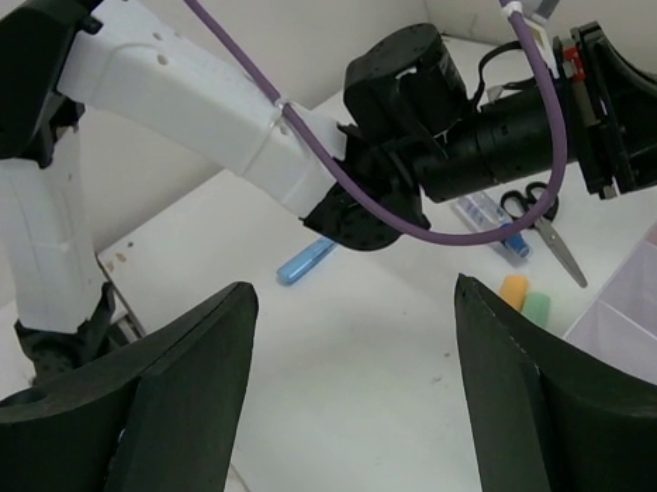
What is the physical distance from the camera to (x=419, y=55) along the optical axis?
0.314 meters

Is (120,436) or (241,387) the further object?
(241,387)

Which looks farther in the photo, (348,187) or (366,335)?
(366,335)

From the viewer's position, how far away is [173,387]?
0.304 feet

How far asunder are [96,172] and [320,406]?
50.9cm

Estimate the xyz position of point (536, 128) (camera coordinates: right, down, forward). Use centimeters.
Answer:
(12.9, -7.3, 33.2)

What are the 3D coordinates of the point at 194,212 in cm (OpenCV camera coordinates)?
(-19.7, -5.0, 84.1)

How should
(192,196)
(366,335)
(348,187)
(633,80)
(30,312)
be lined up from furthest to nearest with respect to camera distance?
1. (192,196)
2. (366,335)
3. (30,312)
4. (348,187)
5. (633,80)

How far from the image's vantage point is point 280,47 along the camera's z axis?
90.8 cm

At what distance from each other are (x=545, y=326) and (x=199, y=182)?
614 millimetres

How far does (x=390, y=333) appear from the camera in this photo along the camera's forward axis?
557mm

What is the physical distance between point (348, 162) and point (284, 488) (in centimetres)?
28.6

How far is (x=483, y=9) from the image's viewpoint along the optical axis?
919mm

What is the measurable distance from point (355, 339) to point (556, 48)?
0.349 metres

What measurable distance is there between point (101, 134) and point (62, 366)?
389 millimetres

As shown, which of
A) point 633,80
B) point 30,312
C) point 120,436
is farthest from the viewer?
point 30,312

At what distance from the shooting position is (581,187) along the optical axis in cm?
60.5

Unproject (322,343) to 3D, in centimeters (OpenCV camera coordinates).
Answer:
(-0.5, 10.0, 57.9)

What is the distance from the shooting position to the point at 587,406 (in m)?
0.063

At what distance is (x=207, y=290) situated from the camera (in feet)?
2.315

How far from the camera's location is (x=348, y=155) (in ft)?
1.263

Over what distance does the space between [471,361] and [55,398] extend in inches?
3.24

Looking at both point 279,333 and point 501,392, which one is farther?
point 279,333
